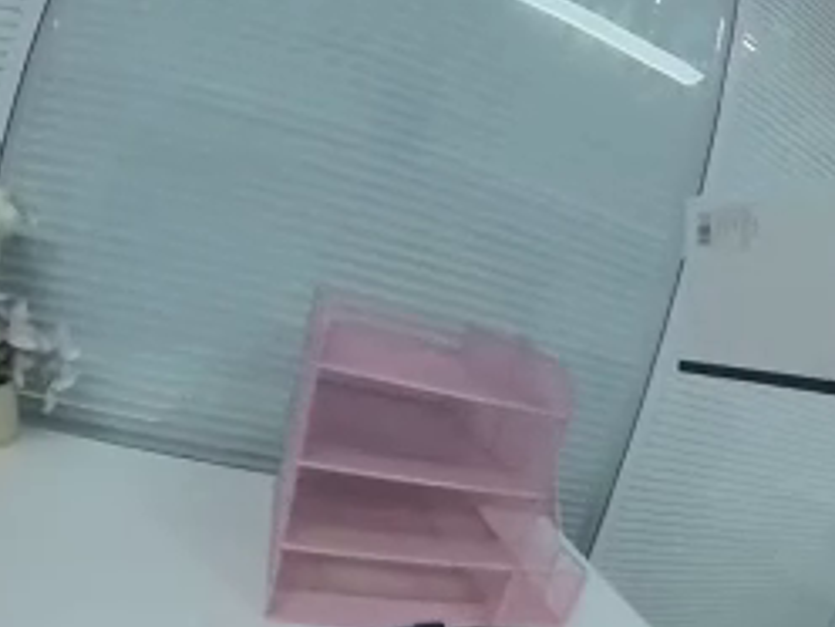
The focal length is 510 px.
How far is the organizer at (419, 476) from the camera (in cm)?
47.8
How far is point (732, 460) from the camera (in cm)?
102.3
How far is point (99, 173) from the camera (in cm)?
60.0
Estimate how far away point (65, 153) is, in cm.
57.9
